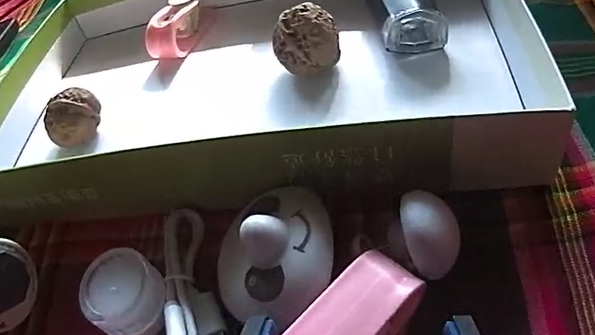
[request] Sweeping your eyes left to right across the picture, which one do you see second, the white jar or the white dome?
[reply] the white dome
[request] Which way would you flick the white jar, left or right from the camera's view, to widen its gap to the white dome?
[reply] left
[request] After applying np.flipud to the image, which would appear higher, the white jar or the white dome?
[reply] the white jar
